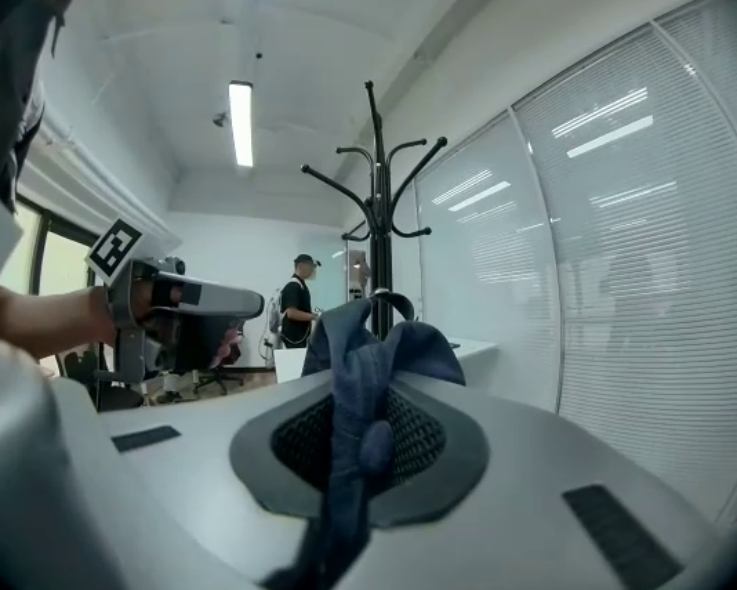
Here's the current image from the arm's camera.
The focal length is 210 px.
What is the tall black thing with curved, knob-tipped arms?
a coat rack
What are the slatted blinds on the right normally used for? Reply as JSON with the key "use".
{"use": "blocking light and giving privacy"}
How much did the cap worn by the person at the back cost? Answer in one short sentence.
The photo can't show what the cap cost.
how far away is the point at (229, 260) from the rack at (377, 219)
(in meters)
3.3 m
